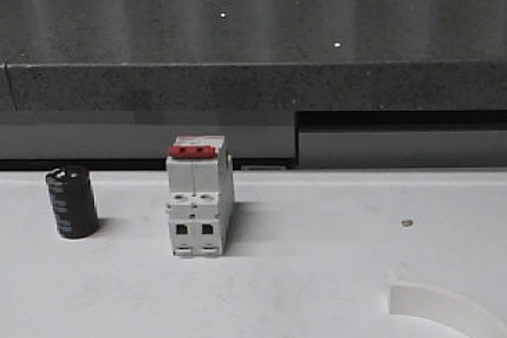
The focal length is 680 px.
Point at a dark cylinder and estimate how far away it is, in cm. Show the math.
Pixel: (71, 191)
Endpoints: (65, 166), (79, 237)
Span in the image = sqrt((79 - 65)^2 + (237 - 166)^2) = 72 px
Real span ≈ 5.2 cm
Distance from the camera = focal length * real span / span in the image = 680 * 5.2 / 72 = 49.1 cm
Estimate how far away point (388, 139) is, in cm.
56.7
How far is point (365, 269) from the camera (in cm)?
45.1
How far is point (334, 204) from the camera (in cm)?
52.8
